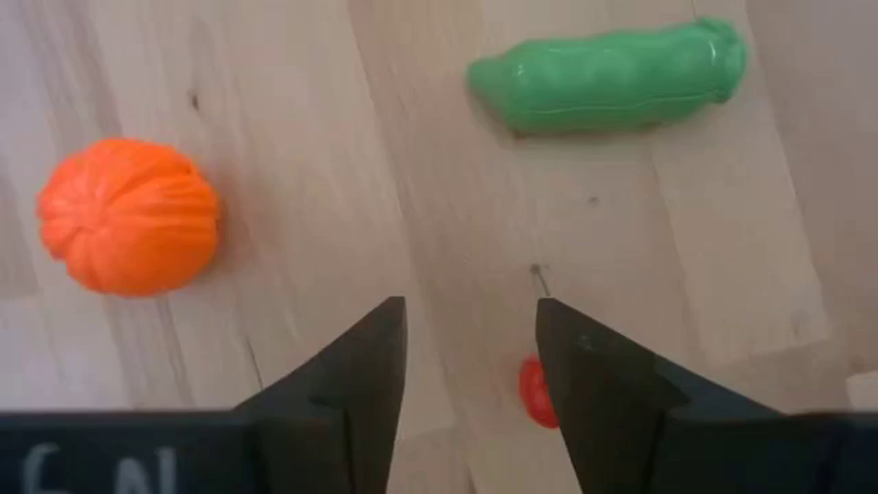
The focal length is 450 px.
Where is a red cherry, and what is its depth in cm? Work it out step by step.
Position in the image: (531, 379)
Opposite edges: (525, 361), (544, 426)
Apparent span = √((544 − 525)² + (426 − 361)²) = 68 px
Physical span ≈ 2.3 cm
Distance = focal length × physical span ÷ apparent span = 450 × 2.3 ÷ 68 = 15.2 cm
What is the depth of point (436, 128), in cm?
16.8
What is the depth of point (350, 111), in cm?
16.9
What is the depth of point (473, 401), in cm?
16.9
